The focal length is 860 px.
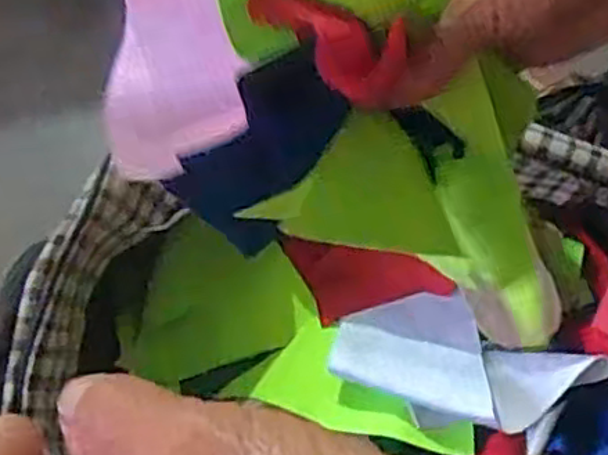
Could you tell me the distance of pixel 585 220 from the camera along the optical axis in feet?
2.281

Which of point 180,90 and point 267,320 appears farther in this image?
point 267,320

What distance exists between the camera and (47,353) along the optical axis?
0.524m

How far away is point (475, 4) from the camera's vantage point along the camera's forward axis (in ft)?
1.070

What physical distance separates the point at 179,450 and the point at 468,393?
427 mm

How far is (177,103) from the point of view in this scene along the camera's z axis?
0.383m

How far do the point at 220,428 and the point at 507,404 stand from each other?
427mm

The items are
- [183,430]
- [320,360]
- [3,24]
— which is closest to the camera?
[183,430]

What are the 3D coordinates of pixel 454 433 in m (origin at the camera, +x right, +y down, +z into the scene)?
(0.098, 0.133, 0.552)

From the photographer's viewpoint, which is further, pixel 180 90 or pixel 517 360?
pixel 517 360

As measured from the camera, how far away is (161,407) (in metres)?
0.169

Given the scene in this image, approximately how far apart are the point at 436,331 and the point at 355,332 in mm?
57

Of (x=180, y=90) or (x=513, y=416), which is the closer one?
(x=180, y=90)

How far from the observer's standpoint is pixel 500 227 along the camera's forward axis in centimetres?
45.7

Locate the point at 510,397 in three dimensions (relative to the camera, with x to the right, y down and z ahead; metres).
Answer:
(0.134, 0.111, 0.555)

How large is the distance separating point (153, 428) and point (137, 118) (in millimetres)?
248

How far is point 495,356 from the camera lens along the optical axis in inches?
22.68

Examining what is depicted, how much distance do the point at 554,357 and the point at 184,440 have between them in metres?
0.453

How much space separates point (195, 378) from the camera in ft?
2.135

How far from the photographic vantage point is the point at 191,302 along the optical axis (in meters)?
0.660

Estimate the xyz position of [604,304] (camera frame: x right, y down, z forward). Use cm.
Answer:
(21.1, 5.4, 59.1)

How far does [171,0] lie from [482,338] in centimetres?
33.7

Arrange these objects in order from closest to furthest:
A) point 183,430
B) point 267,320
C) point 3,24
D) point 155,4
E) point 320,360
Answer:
point 183,430
point 155,4
point 320,360
point 267,320
point 3,24
